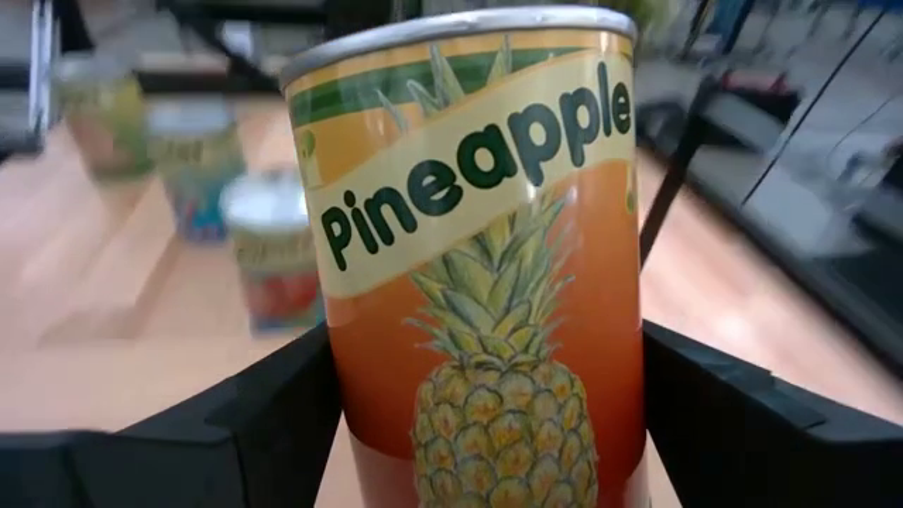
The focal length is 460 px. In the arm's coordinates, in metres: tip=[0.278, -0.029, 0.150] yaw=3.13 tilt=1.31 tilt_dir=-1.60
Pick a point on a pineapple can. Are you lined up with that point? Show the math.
Pineapple can: at (487, 268)
Where the gripper would land, going straight down: (493, 335)
Gap right in the picture: about -0.008 m
Gap up in the picture: about -0.021 m, after correcting for the viewing angle (in raw pixels, the point is above the landing spot)
Picture right, in the arm's axes = (cos(yaw), sin(yaw)) = (cos(3.13), sin(3.13)) = (-1.000, 0.012)
Picture up, in the arm's axes = (-sin(yaw), cos(yaw)) = (-0.012, -1.000)
Move = gap right * picture right + gap up * picture up = -0.008 * (-1.000, 0.012) + (-0.021) * (-0.012, -1.000) = (0.008, 0.021) m
Goal = tip + move = (0.278, -0.029) + (0.008, 0.021) = (0.286, -0.008) m
Distance to move = sqrt(0.008^2 + 0.021^2) = 0.022 m
Lined up (within 0.02 m)? 0.022 >= 0.02, so no
